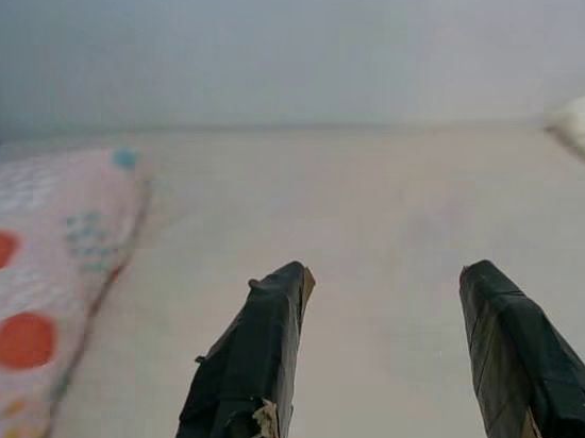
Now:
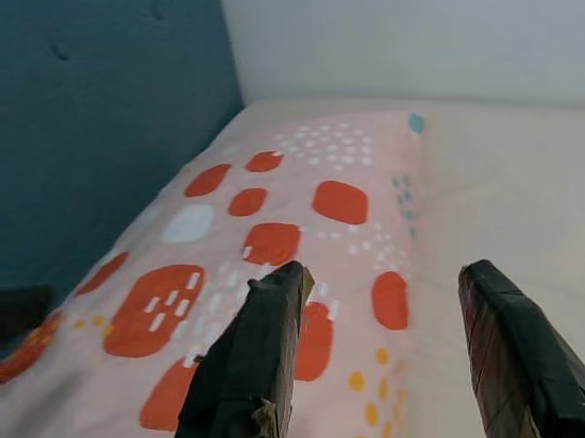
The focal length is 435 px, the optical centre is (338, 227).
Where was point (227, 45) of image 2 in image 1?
out of view
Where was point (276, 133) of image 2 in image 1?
out of view
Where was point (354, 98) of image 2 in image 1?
[109, 133]
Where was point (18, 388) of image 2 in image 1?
out of view
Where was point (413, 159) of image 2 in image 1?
[109, 195]
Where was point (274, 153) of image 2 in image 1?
out of view
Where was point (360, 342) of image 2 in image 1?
out of view
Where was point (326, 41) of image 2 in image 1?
[64, 79]
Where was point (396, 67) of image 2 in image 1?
[145, 102]
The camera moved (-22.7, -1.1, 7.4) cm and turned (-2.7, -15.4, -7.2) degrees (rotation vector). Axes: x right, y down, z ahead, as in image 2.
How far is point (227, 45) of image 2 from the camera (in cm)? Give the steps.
In image 1: out of view, so can't triangulate
Depth ~ 87.7 cm
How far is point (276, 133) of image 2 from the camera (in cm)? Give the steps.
In image 1: out of view, so can't triangulate
Depth ~ 54.9 cm
